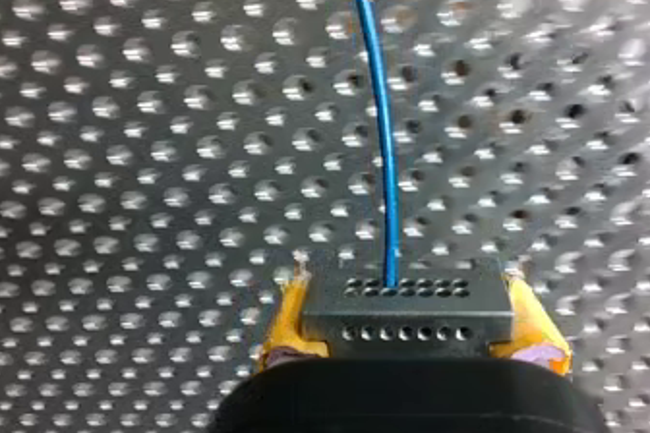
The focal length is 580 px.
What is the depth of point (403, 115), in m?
0.219
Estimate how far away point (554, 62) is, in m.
0.205
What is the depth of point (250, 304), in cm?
26.5
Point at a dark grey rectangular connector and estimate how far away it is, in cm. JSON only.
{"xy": [436, 317], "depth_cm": 11.0}
